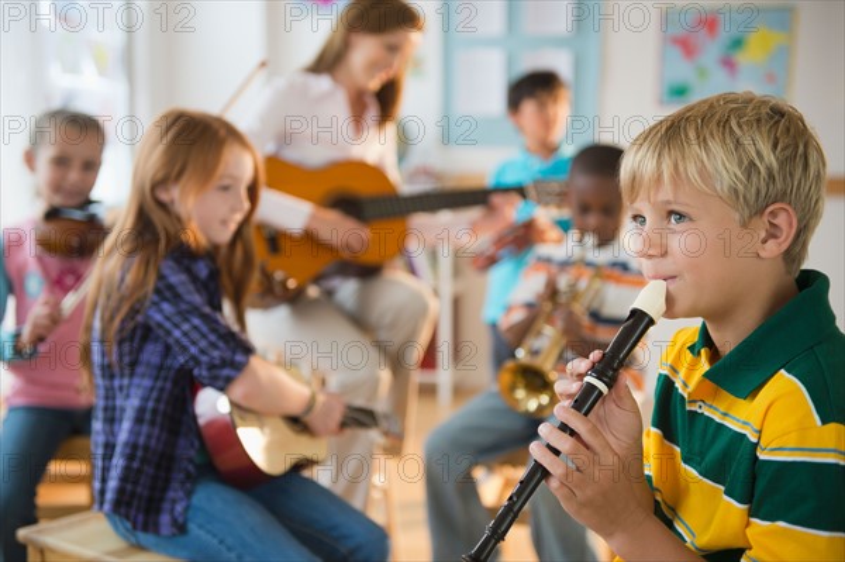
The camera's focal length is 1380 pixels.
the white blouse, width
Measure in m. Roughly is fine.
Answer:
0.4 metres
How long is the guitar neck at [424, 202], as best you can tell, in m? Roughly is fine.
Answer:
0.4 metres
Is the guitar neck at [424, 202] more than 0.03 metres in width?
Answer:
Yes
The blue plaid shirt at [159, 395] or the white blouse: which one is farther away from the camera?
Answer:
The white blouse
